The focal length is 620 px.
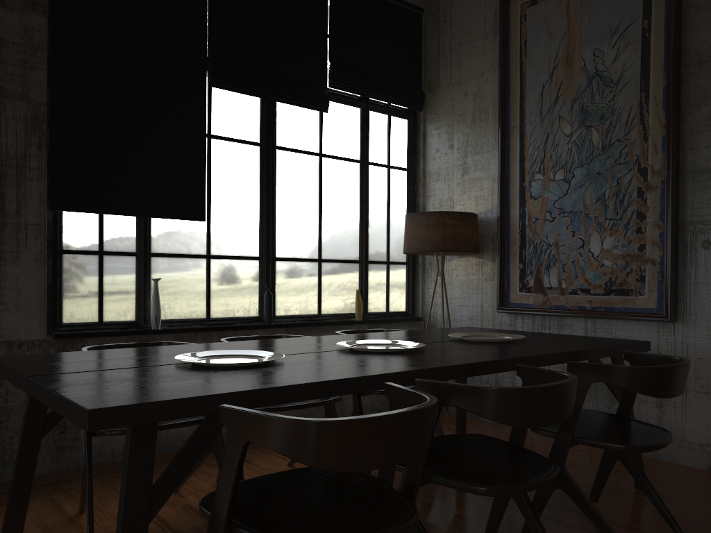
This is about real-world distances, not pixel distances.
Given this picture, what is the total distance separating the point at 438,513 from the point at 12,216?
3.45m

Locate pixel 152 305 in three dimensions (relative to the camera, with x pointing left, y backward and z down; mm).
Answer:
(1607, -4869, 148)

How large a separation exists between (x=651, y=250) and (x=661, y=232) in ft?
0.53

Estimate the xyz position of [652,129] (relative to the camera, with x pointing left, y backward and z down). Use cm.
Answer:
(-234, -486, -124)

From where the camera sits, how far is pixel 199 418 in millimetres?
3492

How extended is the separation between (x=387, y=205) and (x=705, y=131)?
9.99ft

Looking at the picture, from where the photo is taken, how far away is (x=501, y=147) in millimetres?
5887

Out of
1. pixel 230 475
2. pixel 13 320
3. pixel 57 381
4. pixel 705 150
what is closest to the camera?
pixel 230 475

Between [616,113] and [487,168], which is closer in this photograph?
[616,113]

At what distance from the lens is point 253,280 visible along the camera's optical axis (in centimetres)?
558

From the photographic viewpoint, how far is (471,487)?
2.47m

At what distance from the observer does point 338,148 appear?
6184 millimetres

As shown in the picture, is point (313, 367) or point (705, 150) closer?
point (313, 367)

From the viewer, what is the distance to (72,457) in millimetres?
4508

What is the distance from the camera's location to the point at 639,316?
4.86 metres

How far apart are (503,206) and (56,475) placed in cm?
441

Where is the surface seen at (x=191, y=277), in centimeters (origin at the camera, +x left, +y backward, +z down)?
(139, -519, -8)

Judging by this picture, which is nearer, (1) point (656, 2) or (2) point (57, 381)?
(2) point (57, 381)

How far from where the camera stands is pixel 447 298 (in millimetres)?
6149

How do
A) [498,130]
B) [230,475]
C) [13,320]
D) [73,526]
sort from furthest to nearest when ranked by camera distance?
[498,130]
[13,320]
[73,526]
[230,475]

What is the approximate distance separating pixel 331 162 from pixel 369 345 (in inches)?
112

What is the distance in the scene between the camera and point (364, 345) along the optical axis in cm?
378

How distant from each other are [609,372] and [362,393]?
6.47 feet
